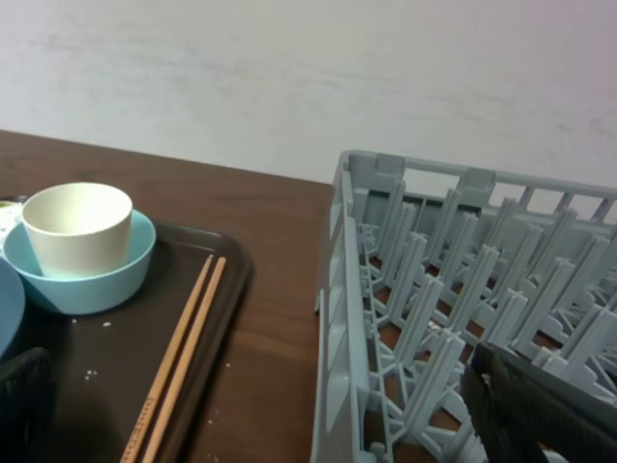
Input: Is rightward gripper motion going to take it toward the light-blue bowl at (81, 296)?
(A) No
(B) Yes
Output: A
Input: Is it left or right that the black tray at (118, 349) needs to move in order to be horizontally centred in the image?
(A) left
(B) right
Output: B
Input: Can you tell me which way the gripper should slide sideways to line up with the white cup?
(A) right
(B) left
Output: B
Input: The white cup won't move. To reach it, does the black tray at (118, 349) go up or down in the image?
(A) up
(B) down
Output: A
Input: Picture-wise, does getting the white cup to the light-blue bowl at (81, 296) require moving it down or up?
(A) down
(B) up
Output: A
